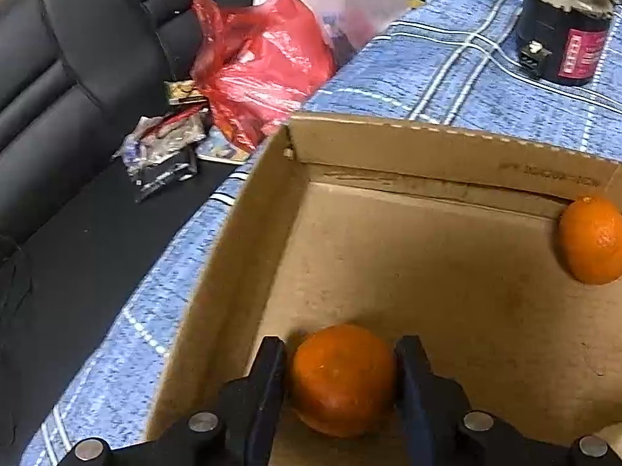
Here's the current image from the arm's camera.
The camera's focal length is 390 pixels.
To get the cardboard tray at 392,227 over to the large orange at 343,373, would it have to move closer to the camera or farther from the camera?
closer
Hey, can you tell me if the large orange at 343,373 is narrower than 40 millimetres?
Yes
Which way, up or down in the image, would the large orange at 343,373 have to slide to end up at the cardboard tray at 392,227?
up
